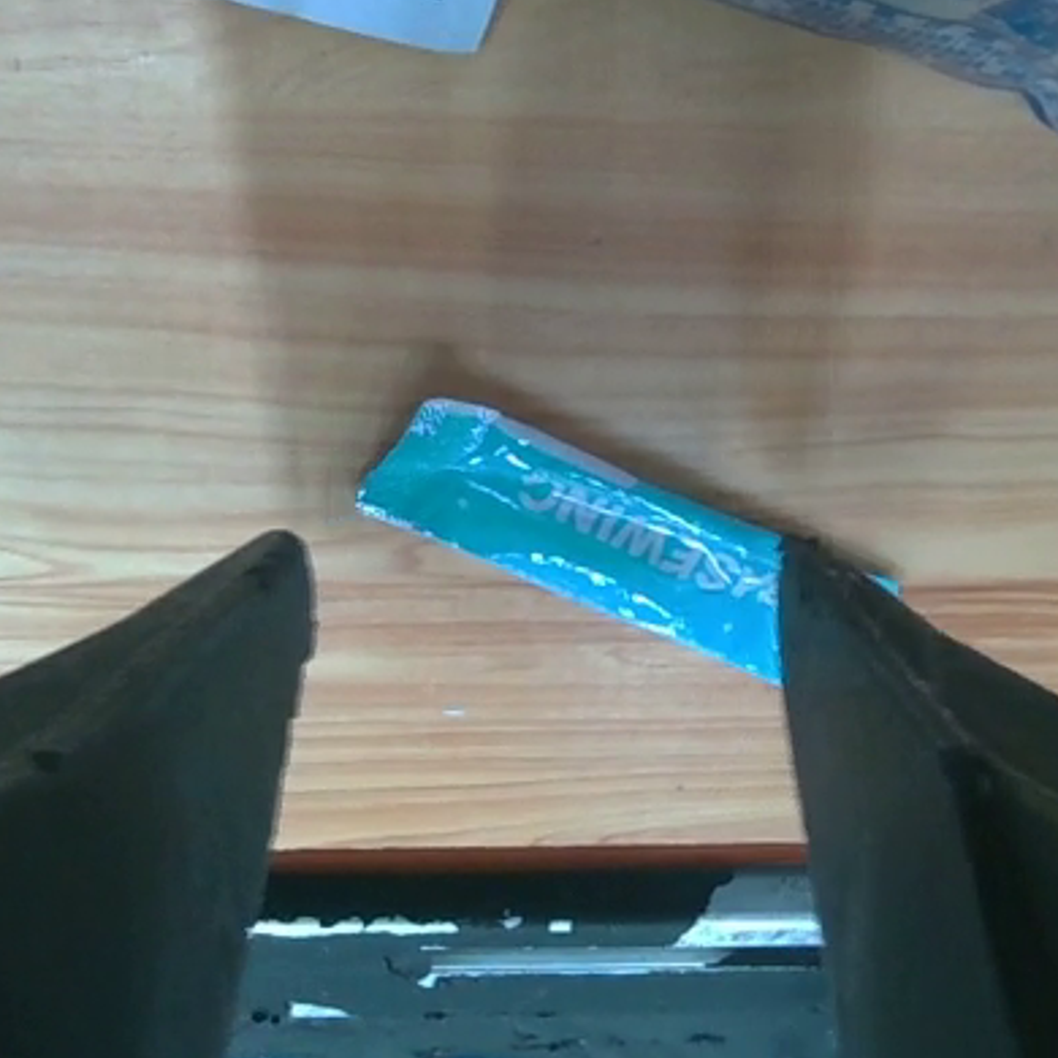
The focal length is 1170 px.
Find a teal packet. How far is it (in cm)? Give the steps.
Position in the image: (495, 489)
Edges: (564, 597), (617, 469)
Size in the image = sqrt((617 - 564)^2 + (597 - 469)^2) = 139 px
Physical size: about 1.9 cm
Distance = focal length * physical size / size in the image = 1170 * 1.9 / 139 = 16.0 cm
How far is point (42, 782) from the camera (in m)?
0.078
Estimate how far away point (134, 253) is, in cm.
12.9
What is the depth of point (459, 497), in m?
0.147
